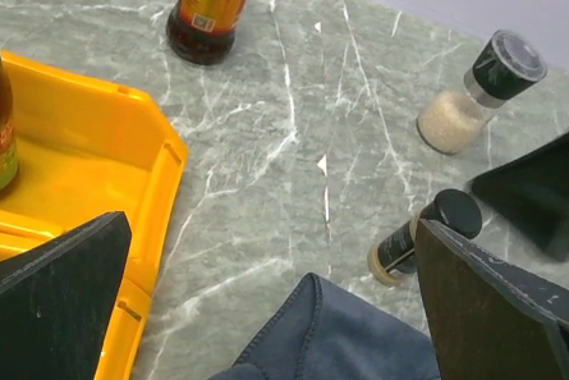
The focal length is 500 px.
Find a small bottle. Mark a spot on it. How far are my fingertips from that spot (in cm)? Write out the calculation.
Where the fingertips would meet: pixel (271, 227), depth ≈ 14.9 cm
Small bottle: pixel (510, 65), depth ≈ 45.1 cm
Forward = object depth − fingertip depth = 45.1 − 14.9 = 30.2 cm
Right of the fingertips ≈ 20.5 cm
Down from the fingertips ≈ -11.0 cm
Straight-line distance = √(forward² + right² + down²) = √(30.2² + 20.5² + (-11.0)²) = 38.1 cm
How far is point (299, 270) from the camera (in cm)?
40.8
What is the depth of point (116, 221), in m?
0.14
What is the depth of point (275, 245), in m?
0.41
